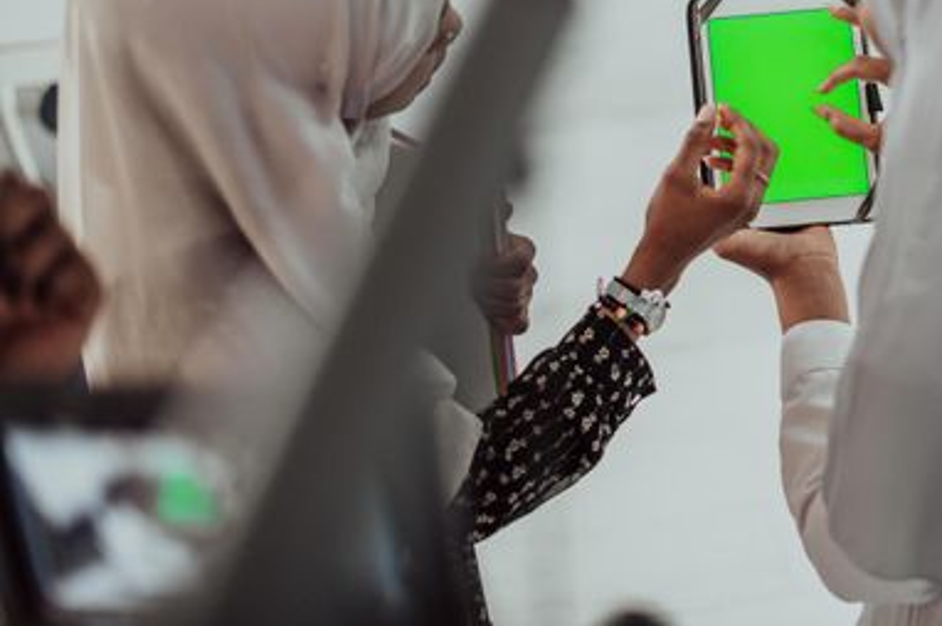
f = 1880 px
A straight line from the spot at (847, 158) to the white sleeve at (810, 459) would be 0.42 m long.
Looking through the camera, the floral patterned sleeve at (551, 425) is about 1.75 m away.
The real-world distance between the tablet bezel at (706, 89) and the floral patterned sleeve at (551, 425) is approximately 0.44 m.
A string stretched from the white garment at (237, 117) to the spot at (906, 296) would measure 0.56 m.
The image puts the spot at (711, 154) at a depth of 1.91 m.
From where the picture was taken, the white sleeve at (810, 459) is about 1.66 m away.
